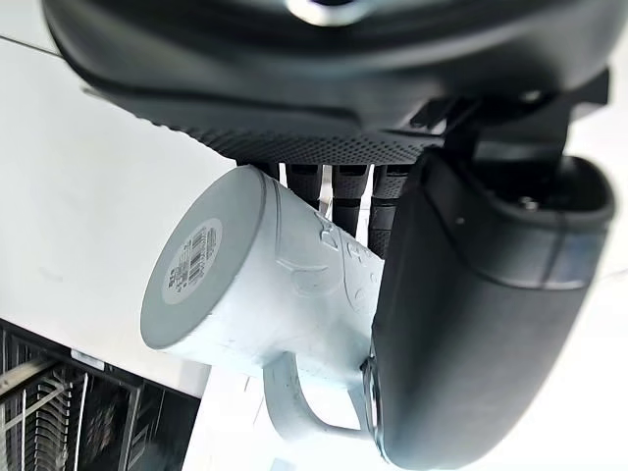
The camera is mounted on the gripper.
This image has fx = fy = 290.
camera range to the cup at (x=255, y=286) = 8 centimeters
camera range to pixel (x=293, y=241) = 8 centimeters
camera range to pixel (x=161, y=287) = 10 centimeters
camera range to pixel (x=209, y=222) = 10 centimeters
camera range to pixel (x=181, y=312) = 8 centimeters
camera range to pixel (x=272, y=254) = 8 centimeters
